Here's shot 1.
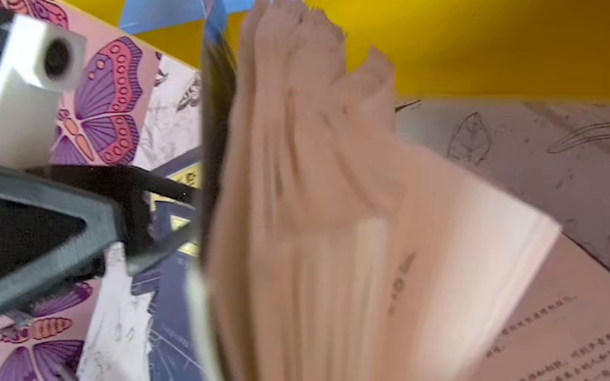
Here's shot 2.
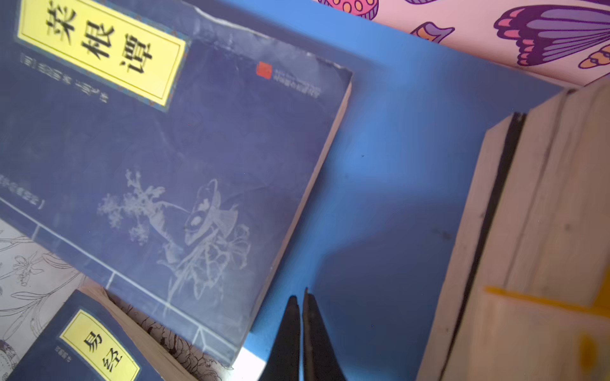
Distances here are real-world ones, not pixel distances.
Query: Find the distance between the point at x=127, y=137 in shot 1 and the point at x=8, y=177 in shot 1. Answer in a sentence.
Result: It comes to 61 cm.
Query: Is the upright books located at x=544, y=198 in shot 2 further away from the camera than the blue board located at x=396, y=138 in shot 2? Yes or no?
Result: No.
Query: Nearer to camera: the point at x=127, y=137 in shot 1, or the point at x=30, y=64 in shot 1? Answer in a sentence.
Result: The point at x=30, y=64 in shot 1 is in front.
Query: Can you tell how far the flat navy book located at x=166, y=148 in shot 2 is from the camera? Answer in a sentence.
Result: It's about 11 cm away.
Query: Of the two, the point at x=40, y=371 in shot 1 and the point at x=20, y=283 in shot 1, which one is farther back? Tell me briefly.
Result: Looks like the point at x=40, y=371 in shot 1.
